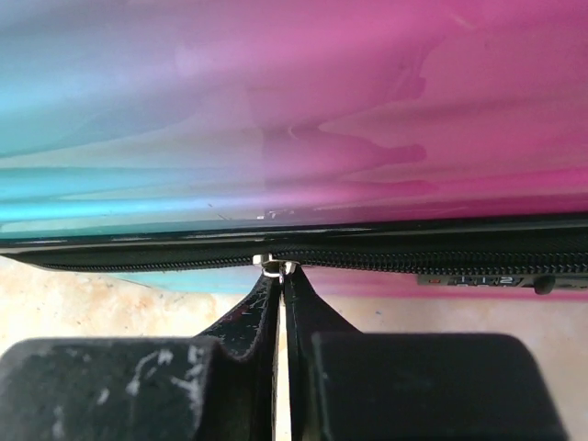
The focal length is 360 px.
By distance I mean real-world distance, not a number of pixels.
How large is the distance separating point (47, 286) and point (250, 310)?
30.4 centimetres

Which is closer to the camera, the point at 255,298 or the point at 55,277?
the point at 255,298

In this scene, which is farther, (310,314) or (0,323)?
(0,323)

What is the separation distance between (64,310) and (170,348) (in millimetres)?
328

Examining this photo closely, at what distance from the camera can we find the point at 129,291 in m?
0.287

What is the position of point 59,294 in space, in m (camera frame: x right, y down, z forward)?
(-0.203, 0.061, 0.309)

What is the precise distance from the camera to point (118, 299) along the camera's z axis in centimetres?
28.7

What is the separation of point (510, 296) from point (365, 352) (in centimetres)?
20.7

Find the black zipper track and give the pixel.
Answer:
(413, 261)

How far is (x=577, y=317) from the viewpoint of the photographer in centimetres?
18.9

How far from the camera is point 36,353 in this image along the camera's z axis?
33 mm

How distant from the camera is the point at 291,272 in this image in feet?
0.432

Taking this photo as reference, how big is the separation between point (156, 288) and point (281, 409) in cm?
13.2

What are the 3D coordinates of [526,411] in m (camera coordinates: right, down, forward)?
(0.020, 0.016, 0.030)

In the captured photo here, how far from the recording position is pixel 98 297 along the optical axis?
11.60 inches

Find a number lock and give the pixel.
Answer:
[478,278]

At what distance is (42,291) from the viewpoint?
0.316 metres

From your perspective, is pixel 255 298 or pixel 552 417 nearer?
pixel 552 417

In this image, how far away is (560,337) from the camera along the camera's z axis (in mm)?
188
